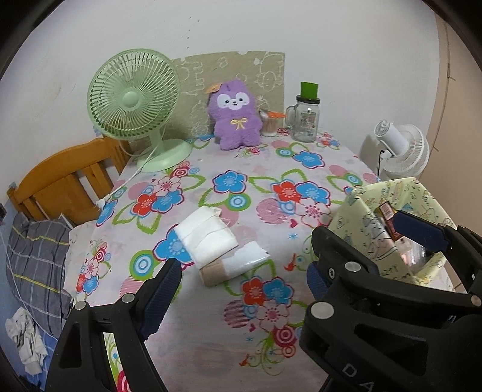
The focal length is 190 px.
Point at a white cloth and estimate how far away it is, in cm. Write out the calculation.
Position in the image: (205, 236)
Edge pixels: (185, 247), (224, 223)
Size in pixels = √((224 - 185)² + (247 - 223)²) = 46 px
Physical size ≈ 7.0 cm
Depth = focal length · physical size / size in pixels = 190 · 7.0 / 46 = 28.9 cm
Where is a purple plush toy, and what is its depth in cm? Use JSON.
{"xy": [231, 106], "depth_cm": 44.8}
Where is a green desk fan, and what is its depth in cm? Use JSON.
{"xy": [133, 94], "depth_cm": 26.4}
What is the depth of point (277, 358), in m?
0.16
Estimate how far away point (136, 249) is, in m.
0.28
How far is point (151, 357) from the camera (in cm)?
15.7
